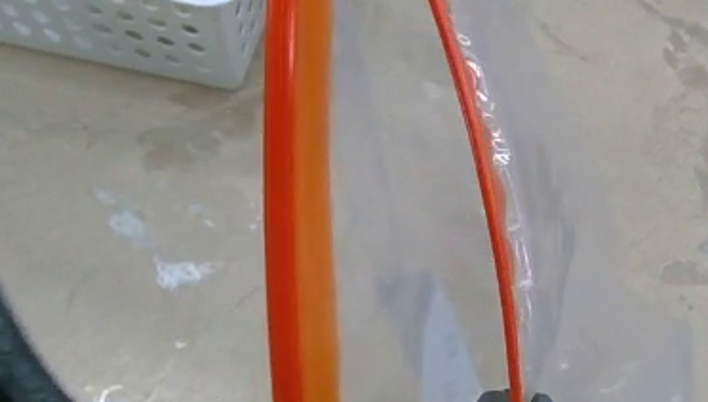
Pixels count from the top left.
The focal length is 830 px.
camera depth of the spot at [402, 27] (centimetres)	46.8
the spot at [362, 380] camera range (centimetres)	38.8
true distance the spot at [162, 73] to the spot at [362, 380] (centimetres)	18.8
